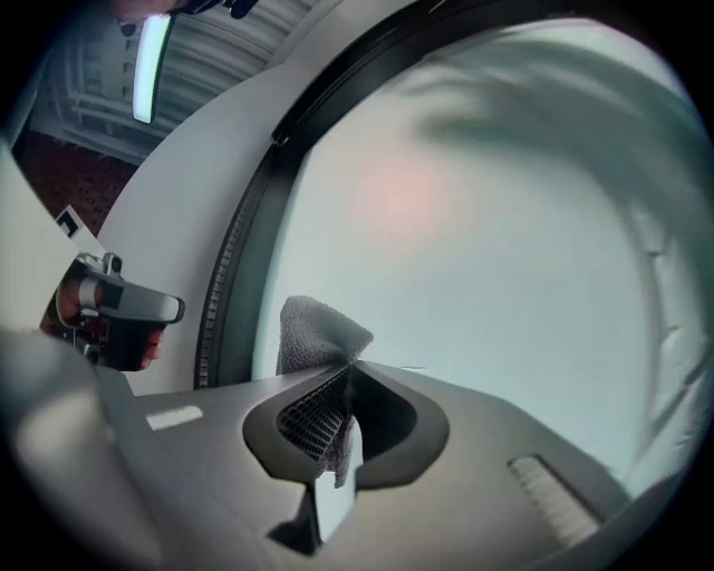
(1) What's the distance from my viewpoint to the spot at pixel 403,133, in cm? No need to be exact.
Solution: roughly 15 cm
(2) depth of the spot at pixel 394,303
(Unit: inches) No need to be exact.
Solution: roughly 4 in
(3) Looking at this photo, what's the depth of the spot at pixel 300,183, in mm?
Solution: roughly 328 mm
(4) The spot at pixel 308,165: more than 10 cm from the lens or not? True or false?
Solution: true
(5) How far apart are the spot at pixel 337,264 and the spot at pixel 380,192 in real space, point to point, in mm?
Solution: roughly 80 mm
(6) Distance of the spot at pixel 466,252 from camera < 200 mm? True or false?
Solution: true
